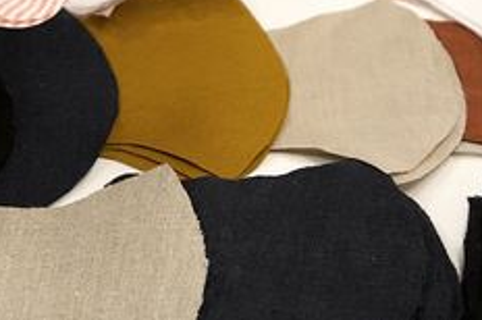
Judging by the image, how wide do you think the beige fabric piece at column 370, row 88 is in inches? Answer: around 4.3 in
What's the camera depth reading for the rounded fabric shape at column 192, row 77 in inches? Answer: around 42.2 in
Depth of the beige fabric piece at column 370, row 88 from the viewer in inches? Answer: around 41.6 in
